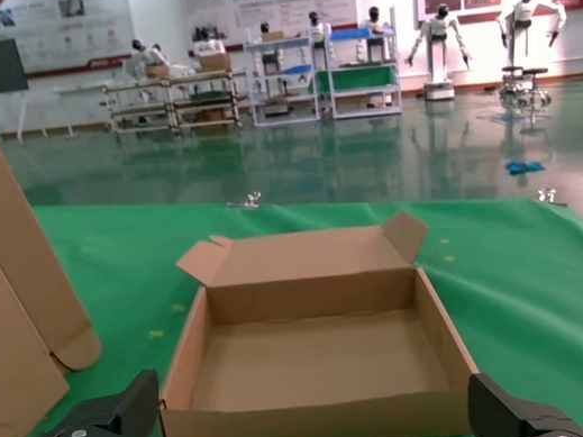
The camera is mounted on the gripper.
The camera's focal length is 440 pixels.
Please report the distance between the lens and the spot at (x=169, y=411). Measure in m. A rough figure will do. 0.31
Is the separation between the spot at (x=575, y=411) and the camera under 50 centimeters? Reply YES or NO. YES
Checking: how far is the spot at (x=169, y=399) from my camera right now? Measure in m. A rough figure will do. 0.34
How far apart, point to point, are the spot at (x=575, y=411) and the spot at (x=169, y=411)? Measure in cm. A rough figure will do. 31
